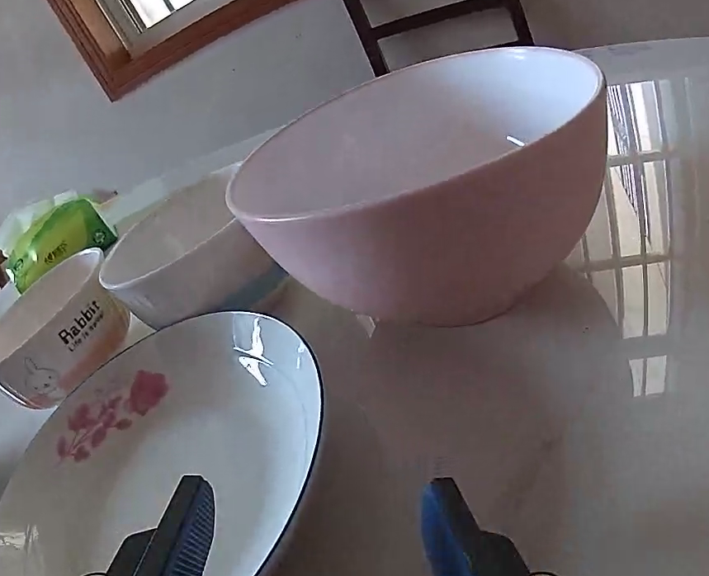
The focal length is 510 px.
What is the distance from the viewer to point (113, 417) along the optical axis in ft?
0.746

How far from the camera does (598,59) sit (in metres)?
0.410

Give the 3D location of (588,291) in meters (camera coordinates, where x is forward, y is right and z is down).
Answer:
(0.190, 0.094, -0.001)

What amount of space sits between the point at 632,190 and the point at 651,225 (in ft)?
0.116

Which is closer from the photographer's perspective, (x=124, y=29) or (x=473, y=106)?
(x=473, y=106)

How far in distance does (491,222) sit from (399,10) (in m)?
1.008

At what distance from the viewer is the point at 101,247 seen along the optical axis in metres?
0.522

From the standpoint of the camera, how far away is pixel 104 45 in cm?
113.3

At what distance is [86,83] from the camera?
1.195 m

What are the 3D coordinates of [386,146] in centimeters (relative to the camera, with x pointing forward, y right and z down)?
(24.2, 1.6, -6.9)

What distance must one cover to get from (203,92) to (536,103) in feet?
3.760

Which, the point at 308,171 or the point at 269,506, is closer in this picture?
the point at 269,506

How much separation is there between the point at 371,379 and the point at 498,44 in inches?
38.88

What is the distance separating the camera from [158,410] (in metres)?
0.228

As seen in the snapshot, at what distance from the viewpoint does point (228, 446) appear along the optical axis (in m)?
0.197

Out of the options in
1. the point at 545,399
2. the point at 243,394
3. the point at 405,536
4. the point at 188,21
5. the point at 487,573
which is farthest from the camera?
the point at 188,21

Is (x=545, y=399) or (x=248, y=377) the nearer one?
(x=545, y=399)

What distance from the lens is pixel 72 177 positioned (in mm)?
1407

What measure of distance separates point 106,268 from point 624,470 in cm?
26.4

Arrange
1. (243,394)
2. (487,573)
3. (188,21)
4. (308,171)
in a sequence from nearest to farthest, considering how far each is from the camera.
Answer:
(487,573)
(243,394)
(308,171)
(188,21)

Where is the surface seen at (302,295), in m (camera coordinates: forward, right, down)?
(0.269, -0.027, 0.004)

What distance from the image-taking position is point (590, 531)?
11.7cm

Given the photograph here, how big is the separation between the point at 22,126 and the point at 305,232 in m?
1.636
